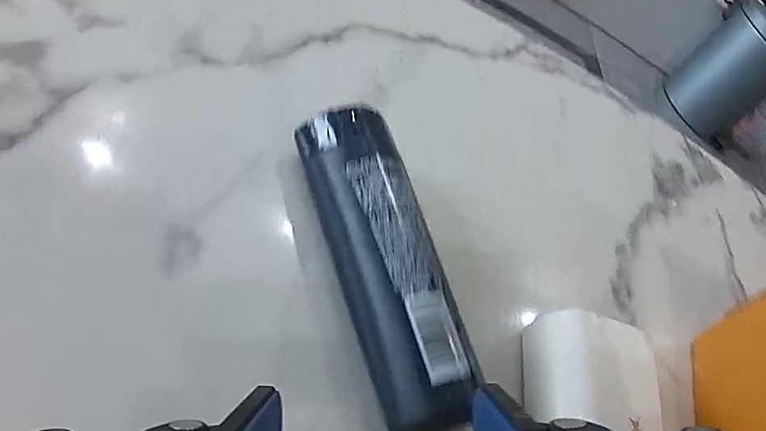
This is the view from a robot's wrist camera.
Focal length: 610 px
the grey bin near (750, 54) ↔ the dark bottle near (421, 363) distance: 1579 mm
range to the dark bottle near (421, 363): 196 mm
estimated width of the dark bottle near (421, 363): 36 mm
